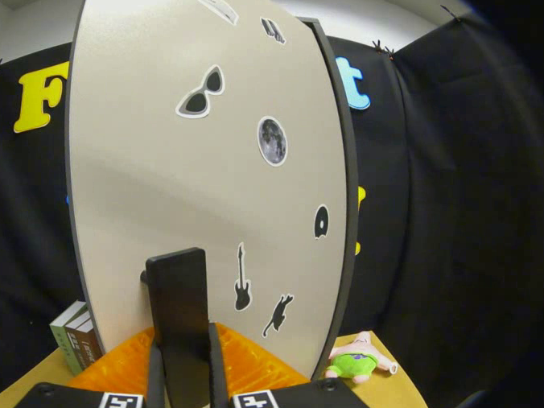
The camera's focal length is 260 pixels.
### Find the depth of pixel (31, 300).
Pixel (31, 300) sits about 0.621 m away.

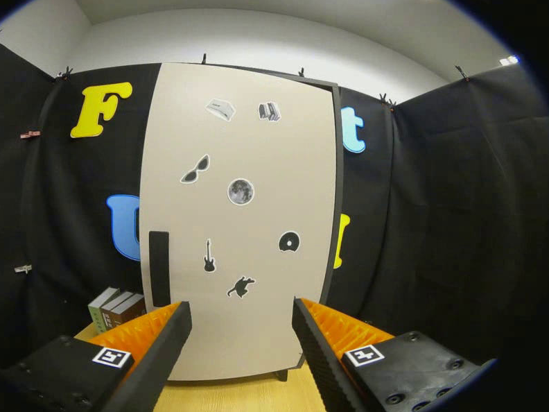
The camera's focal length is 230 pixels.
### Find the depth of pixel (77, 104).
Pixel (77, 104) sits about 0.699 m away.

